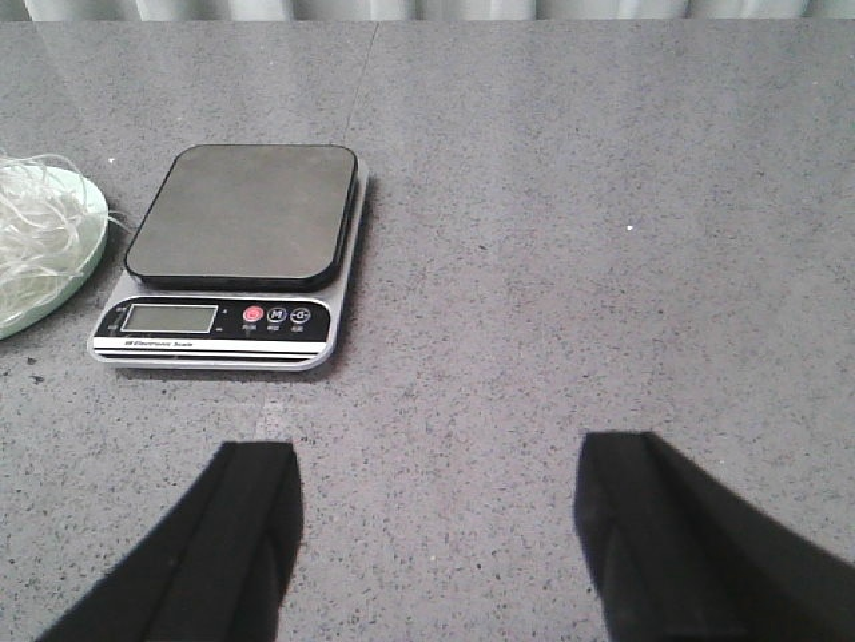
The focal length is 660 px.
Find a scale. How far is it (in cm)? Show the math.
Position in the image: (233, 284)
Endpoints: (126, 254), (352, 259)
Size in pixels = √((352 − 126)² + (259 − 254)²) = 226 px
True size ≈ 14.3 cm
Depth = focal length × true size / size in pixels = 660 × 14.3 / 226 = 41.8 cm
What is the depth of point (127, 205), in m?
0.517
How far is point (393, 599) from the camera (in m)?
0.308
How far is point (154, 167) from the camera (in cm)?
55.0
